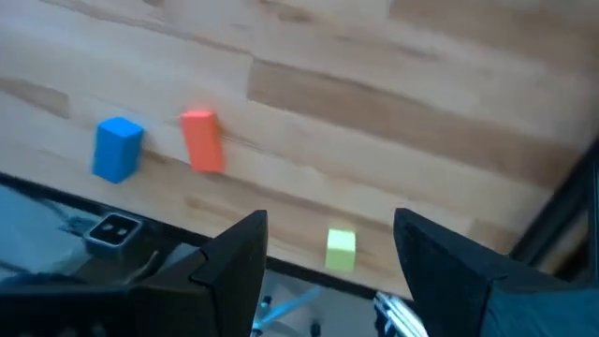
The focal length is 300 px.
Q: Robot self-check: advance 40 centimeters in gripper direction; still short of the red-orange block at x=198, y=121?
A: Nope.
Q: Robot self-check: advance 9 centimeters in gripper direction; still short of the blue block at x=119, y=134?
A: Yep.
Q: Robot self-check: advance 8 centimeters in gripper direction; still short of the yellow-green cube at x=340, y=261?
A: Yep.
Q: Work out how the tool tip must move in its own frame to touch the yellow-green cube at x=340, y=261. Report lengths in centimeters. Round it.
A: Right 3 centimeters, then down 15 centimeters, then forward 17 centimeters.
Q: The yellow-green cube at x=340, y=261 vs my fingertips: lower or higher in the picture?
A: Lower.
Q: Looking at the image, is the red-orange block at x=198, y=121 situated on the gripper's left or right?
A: Left.
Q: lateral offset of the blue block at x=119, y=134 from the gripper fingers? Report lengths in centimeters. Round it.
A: Left 19 centimeters.
